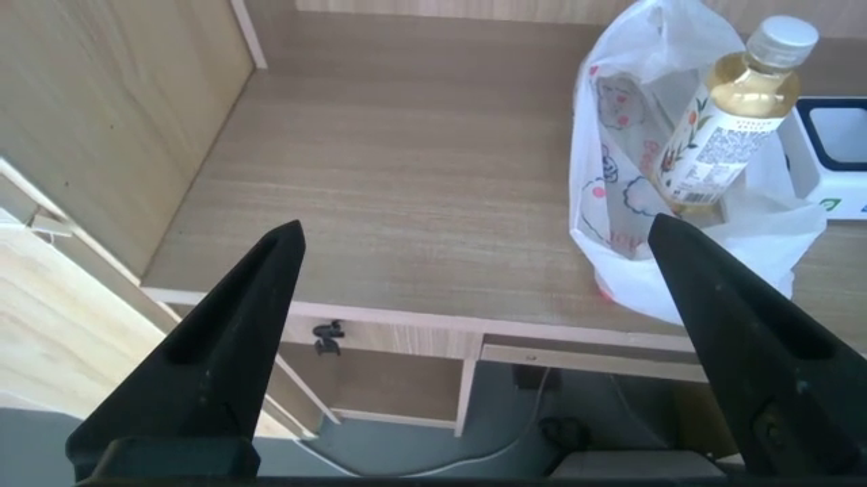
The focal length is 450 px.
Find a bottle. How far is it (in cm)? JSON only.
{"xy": [748, 94], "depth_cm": 32.9}
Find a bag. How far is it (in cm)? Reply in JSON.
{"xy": [660, 45], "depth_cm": 47.4}
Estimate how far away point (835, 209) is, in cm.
41.5
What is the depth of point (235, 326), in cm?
8.9
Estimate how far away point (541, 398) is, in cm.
100.4
